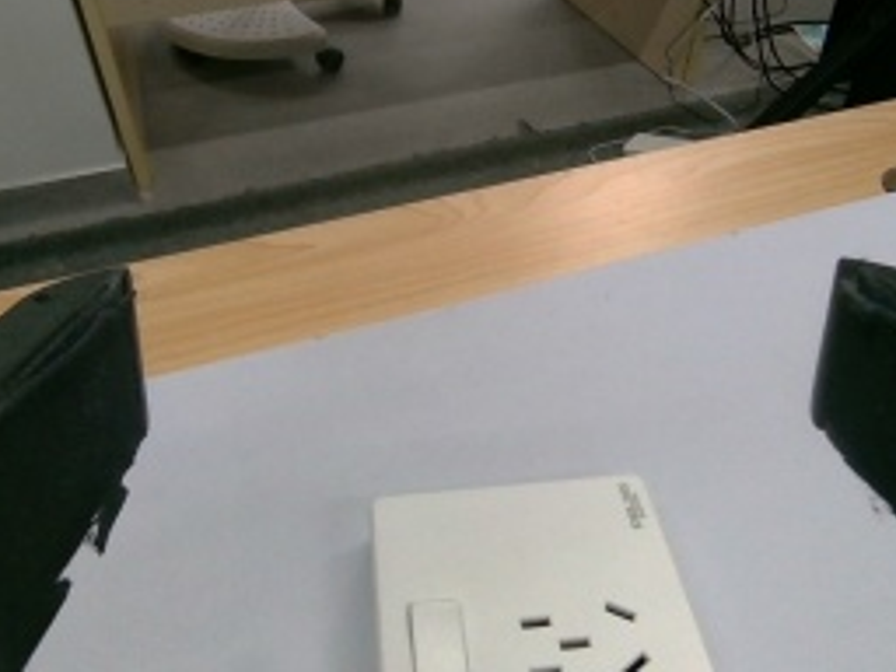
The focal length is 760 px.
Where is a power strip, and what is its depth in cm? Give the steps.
Location: (530, 586)
Endpoints: (376, 574), (677, 574)
Apparent size = 677 - 376 = 301 px
Actual size ≈ 8.5 cm
Depth = focal length * actual size / apparent size = 760 * 8.5 / 301 = 21.5 cm
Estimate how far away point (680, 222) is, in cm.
40.1
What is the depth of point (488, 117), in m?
1.623
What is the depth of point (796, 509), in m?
0.254
